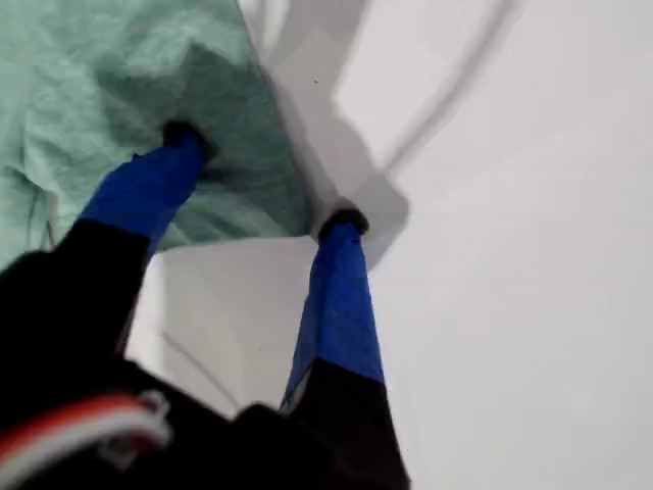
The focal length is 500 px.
1. Straight-line distance, point <616, 69> to point <504, 167> (inches)? Digits only.
1.3
2. How much distance separates the camera from point <504, 167> (inches)? Digits only.
5.5
3. Figure out whether point <509, 186> or point <616, 69> is nearer the camera.
point <616, 69>
4. Which is farther out, point <402, 203> or point <550, 105>?
point <402, 203>
5. how far apart point <644, 74> and point <515, 390>
I need it in inches. Digits only.
4.6
6. What's the depth to point <515, 390> (inches)? Digits only.
7.4
